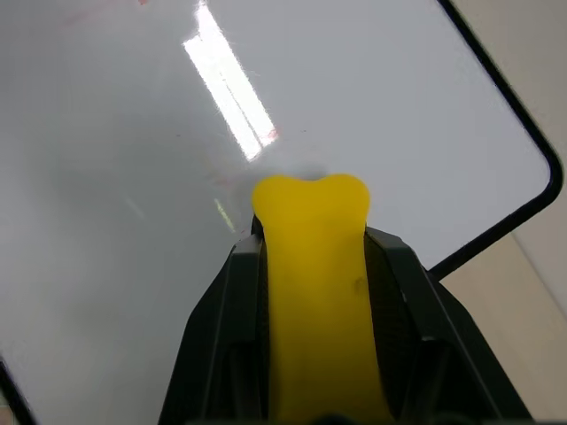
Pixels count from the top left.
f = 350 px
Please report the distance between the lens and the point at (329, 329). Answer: approx. 8.1 centimetres
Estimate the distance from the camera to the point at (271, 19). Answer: approx. 12.0 centimetres
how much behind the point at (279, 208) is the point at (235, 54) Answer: approx. 2.3 centimetres
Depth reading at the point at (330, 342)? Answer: approx. 8.0 centimetres
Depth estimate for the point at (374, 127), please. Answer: approx. 11.7 centimetres
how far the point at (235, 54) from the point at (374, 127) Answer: approx. 5.3 centimetres
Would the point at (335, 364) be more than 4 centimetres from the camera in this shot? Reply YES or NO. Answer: YES
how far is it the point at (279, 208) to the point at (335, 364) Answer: approx. 4.1 centimetres
